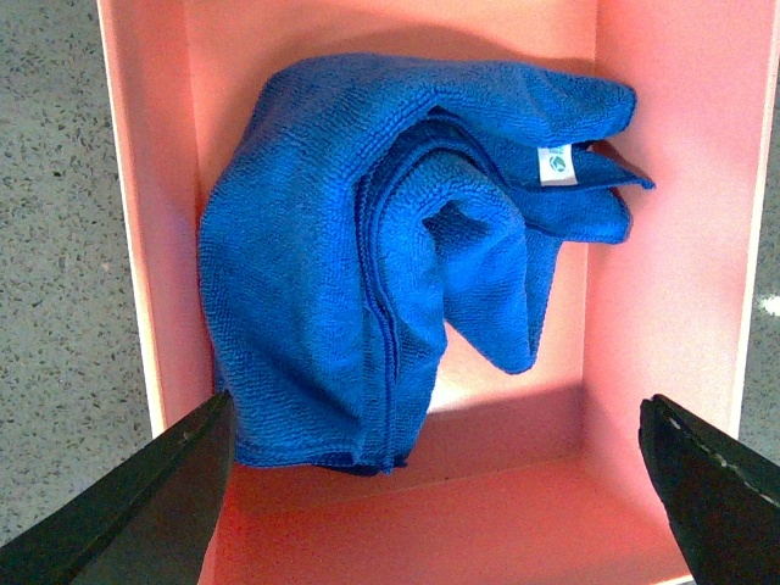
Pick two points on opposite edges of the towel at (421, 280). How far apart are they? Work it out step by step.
Real span ~ 19.5 cm
Opposite edges: (411, 449), (434, 61)
Span in the image = sqrt((434 - 411)**2 + (449 - 61)**2) = 389 px
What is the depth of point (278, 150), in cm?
19.8
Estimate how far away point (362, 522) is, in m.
0.263
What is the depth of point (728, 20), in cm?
20.6
